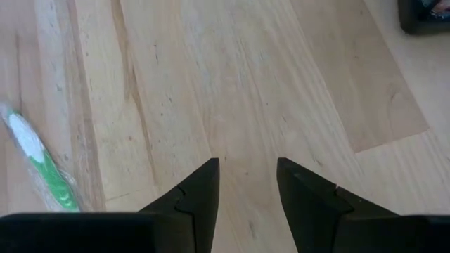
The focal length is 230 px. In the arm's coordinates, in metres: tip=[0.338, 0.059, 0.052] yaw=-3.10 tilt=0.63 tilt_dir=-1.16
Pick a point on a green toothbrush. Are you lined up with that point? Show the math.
Green toothbrush: pixel (33, 147)
Going straight down, the gripper lands at: (260, 170)
Offset right in the image ≈ -0.188 m
Offset up in the image ≈ 0.019 m
Image right, in the arm's axes = (cos(yaw), sin(yaw)) = (cos(-3.10), sin(-3.10)) = (-0.999, -0.042)
Image up, in the arm's axes = (-sin(yaw), cos(yaw)) = (0.042, -0.999)
Move = offset right × image right + offset up × image up = -0.188 × (-0.999, -0.042) + 0.019 × (0.042, -0.999) = (0.189, -0.011) m
New position = tip + move = (0.338, 0.059) + (0.189, -0.011) = (0.527, 0.048) m
Length of the move = √(0.189² + (-0.011)²) = 0.189 m
Lined up (within 0.02 m)? 0.189 ≥ 0.02, so no
